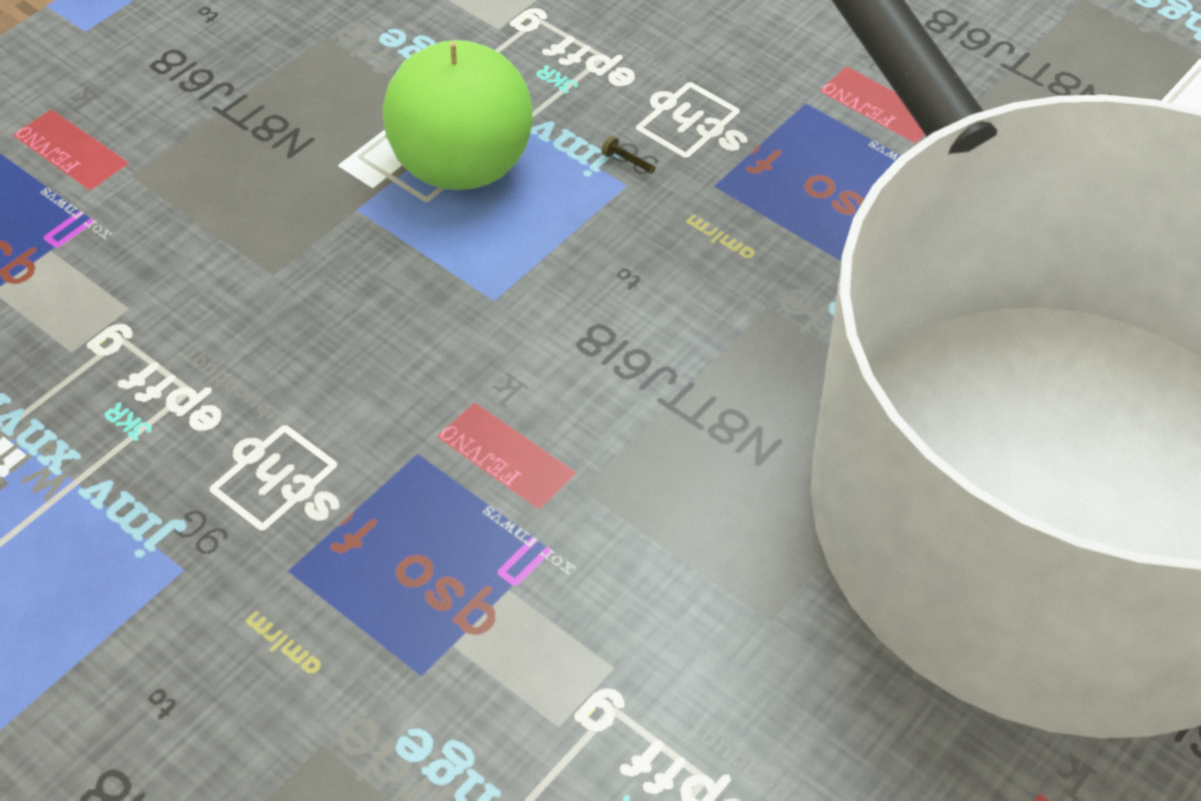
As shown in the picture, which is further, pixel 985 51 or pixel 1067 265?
pixel 985 51

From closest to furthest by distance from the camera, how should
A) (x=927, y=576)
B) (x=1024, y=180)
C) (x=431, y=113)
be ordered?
(x=927, y=576)
(x=1024, y=180)
(x=431, y=113)

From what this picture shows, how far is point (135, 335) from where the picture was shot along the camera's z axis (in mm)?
696

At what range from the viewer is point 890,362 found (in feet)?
2.254

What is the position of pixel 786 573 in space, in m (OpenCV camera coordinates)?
(0.068, 0.063, 0.631)

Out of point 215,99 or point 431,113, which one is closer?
point 431,113

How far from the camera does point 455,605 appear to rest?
621 mm

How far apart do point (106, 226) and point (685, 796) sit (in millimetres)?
351

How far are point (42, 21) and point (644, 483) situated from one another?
38.2cm

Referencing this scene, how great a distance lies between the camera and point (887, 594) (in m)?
0.592

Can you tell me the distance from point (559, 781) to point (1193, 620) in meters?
0.211

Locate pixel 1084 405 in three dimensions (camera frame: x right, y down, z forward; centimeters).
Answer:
(18.9, 0.2, 67.5)

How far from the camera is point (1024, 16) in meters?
0.822

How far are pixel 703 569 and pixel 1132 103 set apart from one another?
0.228 meters

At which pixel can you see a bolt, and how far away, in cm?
(624, 154), 75.3 cm

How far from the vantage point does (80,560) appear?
631 mm

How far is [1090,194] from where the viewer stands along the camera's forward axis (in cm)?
65.5

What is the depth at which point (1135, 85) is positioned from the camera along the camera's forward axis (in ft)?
2.602
